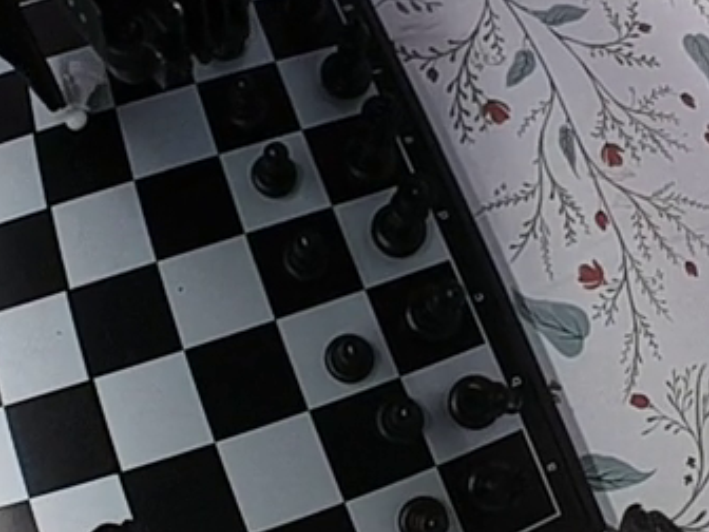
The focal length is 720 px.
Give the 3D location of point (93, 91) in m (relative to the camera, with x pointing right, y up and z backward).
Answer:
(-0.098, 0.064, -0.252)

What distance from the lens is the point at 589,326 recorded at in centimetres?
26.1

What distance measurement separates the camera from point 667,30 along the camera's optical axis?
1.021ft

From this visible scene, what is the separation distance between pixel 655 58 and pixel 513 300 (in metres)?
0.14

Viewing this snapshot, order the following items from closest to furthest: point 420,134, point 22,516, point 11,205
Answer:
point 22,516, point 11,205, point 420,134

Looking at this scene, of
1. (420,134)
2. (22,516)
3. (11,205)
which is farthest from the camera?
(420,134)

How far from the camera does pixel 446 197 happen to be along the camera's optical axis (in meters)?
0.25

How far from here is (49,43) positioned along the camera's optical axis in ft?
0.84

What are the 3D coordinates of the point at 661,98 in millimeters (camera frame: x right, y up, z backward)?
(139, 74, -298)

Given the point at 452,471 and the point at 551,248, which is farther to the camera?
the point at 551,248

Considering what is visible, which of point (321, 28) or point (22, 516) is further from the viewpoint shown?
point (321, 28)

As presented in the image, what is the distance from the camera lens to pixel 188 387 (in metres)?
0.22

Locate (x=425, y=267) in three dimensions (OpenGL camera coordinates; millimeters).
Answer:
(24, 0, -244)

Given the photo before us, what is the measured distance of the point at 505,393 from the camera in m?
0.23

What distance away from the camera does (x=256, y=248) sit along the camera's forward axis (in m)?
0.24

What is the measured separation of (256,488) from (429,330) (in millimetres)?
75

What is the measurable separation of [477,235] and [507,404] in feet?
0.20

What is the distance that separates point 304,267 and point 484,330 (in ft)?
0.21

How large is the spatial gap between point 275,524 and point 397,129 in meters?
0.14

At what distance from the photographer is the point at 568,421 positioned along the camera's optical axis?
0.25 metres

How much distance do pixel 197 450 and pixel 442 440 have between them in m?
0.08

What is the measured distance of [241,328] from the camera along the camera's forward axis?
0.23 meters
